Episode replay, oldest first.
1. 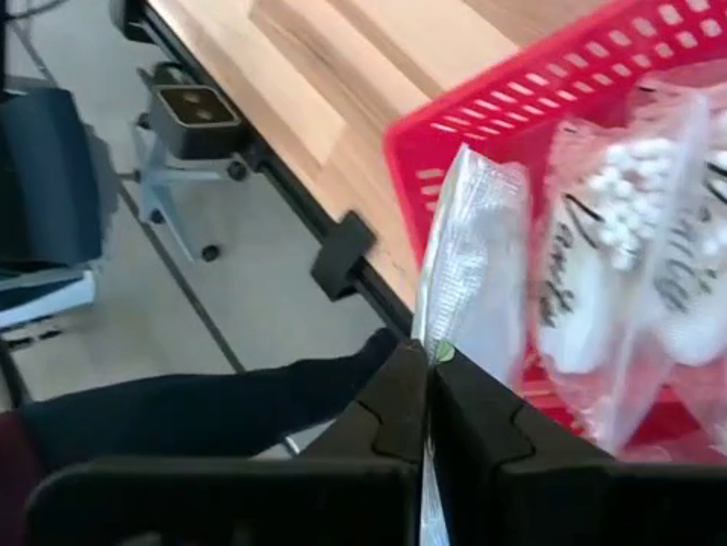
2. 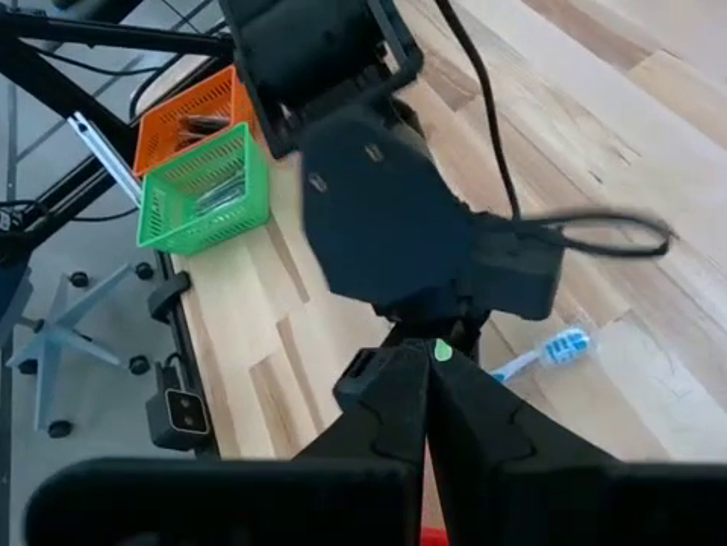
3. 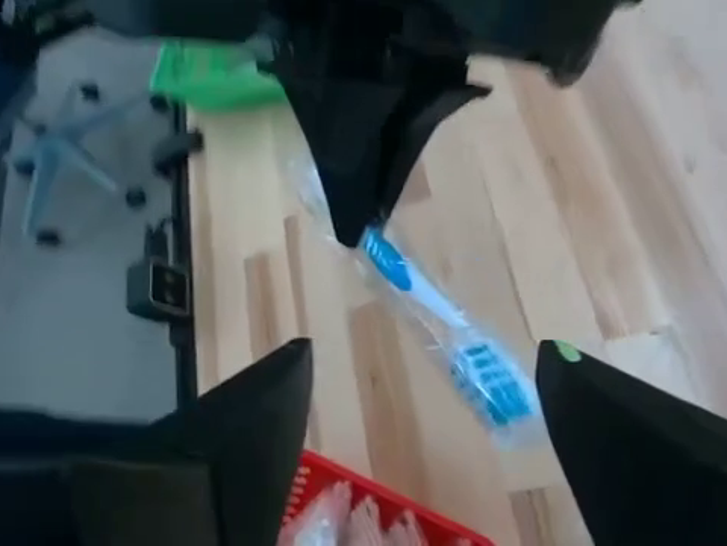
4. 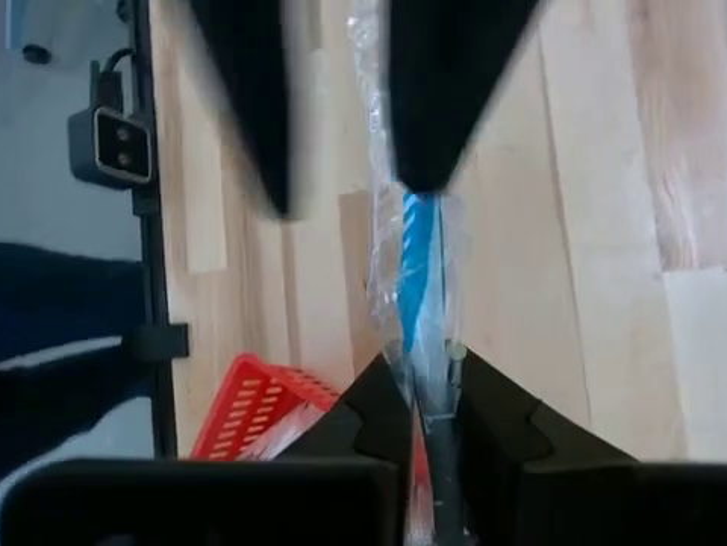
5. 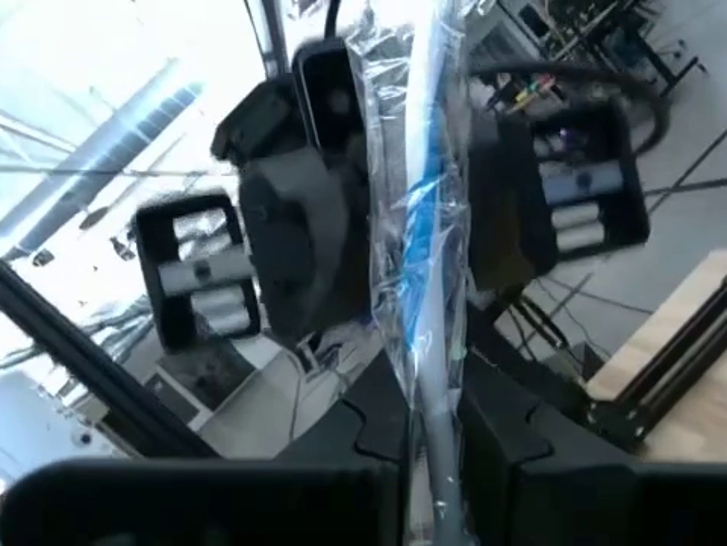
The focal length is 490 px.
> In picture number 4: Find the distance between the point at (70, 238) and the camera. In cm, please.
151.6 cm
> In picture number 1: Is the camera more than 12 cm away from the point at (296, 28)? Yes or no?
Yes
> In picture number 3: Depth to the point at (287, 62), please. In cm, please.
16.6 cm
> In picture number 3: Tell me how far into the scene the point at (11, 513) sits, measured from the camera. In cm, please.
3.7 cm
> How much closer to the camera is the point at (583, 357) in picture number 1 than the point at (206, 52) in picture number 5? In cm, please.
347.2 cm
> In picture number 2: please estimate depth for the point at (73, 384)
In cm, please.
185.2 cm
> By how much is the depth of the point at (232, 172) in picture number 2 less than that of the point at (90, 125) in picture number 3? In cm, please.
117.7 cm
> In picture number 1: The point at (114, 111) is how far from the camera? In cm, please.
225.5 cm
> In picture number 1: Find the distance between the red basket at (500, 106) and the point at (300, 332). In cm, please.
152.5 cm
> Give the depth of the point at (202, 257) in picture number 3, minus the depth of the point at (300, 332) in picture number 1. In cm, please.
-120.1 cm
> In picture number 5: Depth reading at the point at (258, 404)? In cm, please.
426.3 cm
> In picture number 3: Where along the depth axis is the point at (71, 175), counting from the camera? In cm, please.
186.1 cm
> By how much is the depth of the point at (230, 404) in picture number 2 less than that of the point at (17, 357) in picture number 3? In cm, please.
117.2 cm
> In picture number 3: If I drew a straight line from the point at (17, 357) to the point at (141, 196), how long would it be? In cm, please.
66.5 cm
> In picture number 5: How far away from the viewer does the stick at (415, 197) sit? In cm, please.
9.2 cm
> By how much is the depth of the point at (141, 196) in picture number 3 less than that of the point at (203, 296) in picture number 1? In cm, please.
34.6 cm
